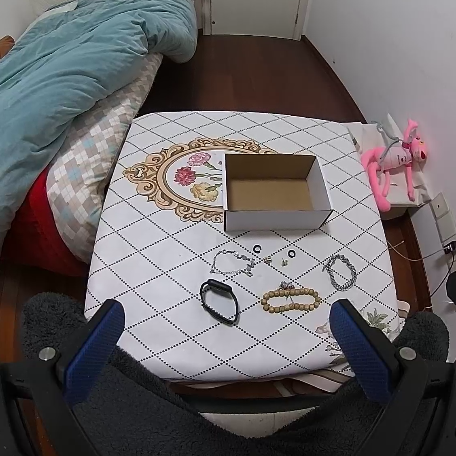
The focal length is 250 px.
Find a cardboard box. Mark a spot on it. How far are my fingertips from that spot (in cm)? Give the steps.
Where the fingertips would meet: pixel (225, 292), depth ≈ 13.1 cm
Cardboard box: pixel (269, 191), depth ≈ 46.5 cm
Ahead = object depth - fingertip depth = 46.5 - 13.1 = 33.4 cm
Right of the fingertips ≈ 8.3 cm
Down from the fingertips ≈ -10.4 cm
Straight-line distance = √(ahead² + right² + down²) = √(33.4² + 8.3² + (-10.4)²) = 36.0 cm
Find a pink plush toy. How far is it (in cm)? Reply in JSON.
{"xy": [375, 160], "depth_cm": 84.8}
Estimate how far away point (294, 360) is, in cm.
33.2
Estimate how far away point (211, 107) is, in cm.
123.9
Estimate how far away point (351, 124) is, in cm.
89.6
